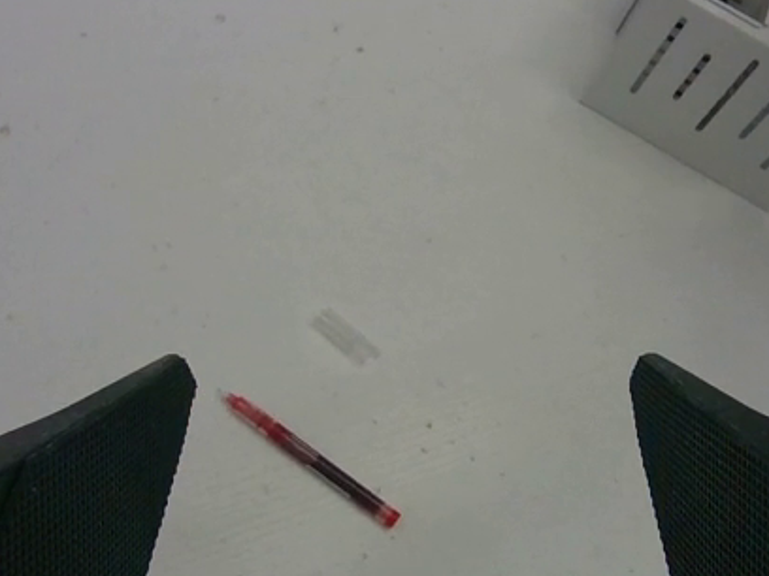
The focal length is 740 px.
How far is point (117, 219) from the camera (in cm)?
44.7
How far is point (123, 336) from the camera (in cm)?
41.2
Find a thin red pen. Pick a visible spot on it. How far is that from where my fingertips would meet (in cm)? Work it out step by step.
Where the fingertips would meet: at (402, 407), depth ≈ 14.8 cm
Thin red pen: at (310, 460), depth ≈ 40.3 cm
Ahead = object depth - fingertip depth = 40.3 - 14.8 = 25.5 cm
Right of the fingertips ≈ -6.5 cm
Down from the fingertips ≈ 7.1 cm
Total distance = √(ahead² + right² + down²) = √(25.5² + (-6.5)² + 7.1²) = 27.3 cm
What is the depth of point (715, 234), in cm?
59.8
